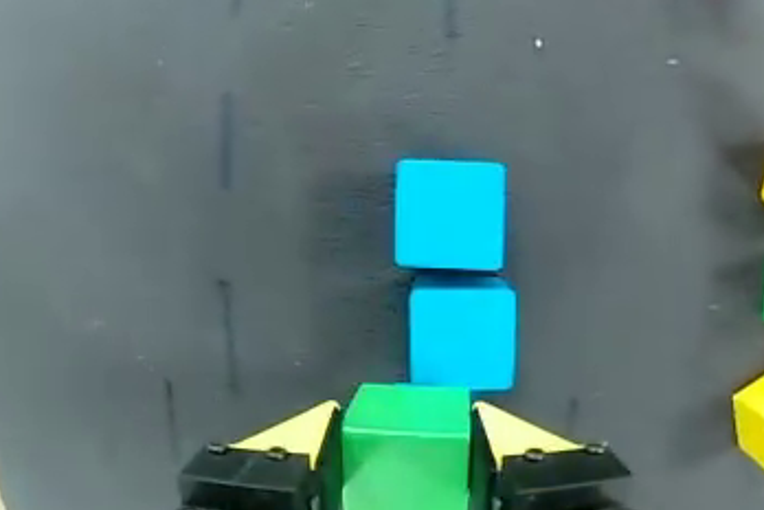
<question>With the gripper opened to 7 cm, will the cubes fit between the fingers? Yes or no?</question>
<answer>Yes</answer>
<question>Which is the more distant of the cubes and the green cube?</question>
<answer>The cubes</answer>
